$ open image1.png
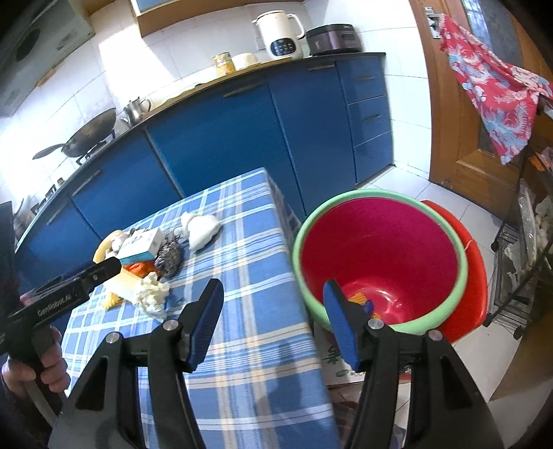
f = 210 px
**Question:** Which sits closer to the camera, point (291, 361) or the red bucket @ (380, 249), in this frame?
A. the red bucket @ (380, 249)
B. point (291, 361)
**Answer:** B

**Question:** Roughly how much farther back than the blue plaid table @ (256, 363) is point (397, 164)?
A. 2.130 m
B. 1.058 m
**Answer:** B

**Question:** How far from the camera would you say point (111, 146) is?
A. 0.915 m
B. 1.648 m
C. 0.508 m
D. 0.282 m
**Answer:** C

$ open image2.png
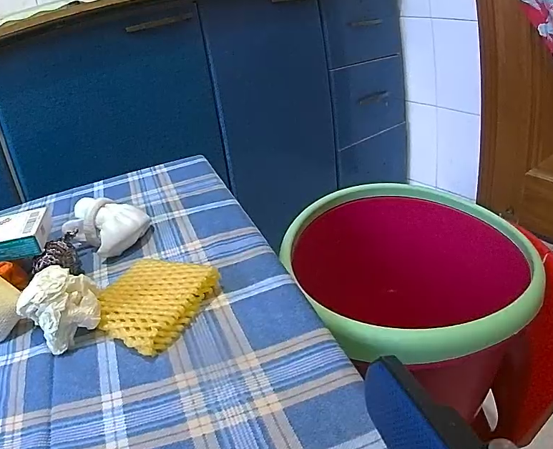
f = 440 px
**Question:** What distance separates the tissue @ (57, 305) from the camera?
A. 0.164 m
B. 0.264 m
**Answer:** B

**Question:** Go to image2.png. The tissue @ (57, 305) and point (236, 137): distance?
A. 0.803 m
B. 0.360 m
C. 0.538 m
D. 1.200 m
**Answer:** A

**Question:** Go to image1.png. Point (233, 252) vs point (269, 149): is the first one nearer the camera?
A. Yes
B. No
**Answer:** A

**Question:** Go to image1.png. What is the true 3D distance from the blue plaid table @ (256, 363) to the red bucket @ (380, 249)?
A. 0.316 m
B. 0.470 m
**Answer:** A

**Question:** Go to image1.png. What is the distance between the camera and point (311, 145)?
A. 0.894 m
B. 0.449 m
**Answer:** A

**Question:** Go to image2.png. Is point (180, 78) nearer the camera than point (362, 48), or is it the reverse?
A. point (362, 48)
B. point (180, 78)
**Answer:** B

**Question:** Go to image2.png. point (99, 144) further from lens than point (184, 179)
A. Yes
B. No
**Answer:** A

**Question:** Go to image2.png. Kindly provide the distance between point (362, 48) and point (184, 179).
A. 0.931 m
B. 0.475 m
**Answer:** A

